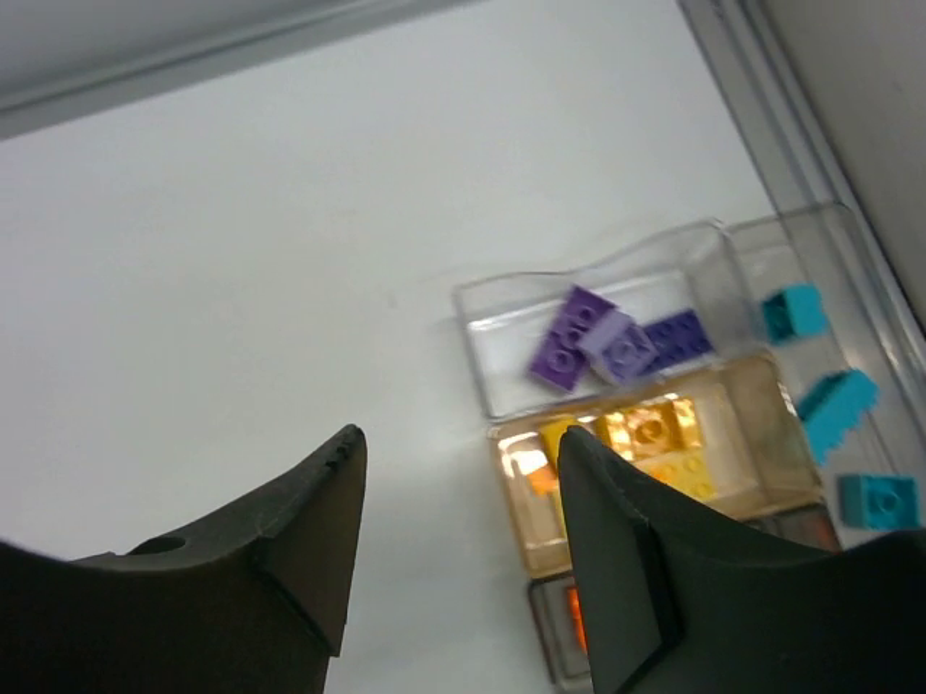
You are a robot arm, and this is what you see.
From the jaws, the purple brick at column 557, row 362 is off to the right as seen in the photo.
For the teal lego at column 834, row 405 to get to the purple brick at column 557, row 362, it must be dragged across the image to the left.
